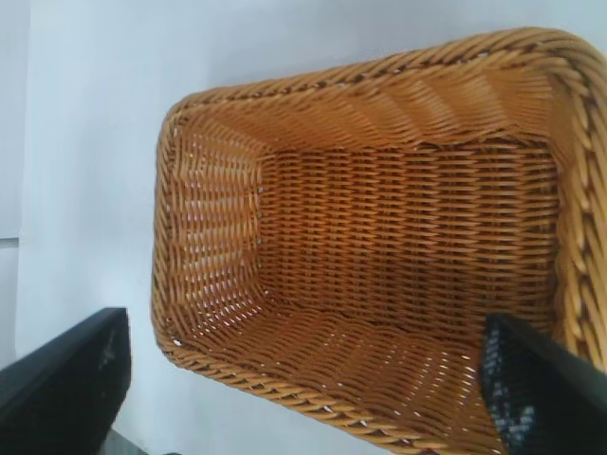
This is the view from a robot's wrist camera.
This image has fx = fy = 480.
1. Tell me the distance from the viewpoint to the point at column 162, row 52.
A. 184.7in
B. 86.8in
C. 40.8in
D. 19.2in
D
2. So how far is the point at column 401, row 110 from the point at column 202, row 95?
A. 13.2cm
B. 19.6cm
A
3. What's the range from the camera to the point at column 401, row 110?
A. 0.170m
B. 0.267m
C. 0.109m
B
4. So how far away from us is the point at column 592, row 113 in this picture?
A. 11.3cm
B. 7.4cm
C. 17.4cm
C
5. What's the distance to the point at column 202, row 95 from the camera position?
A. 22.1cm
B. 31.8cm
B
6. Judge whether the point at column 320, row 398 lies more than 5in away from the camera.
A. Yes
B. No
A
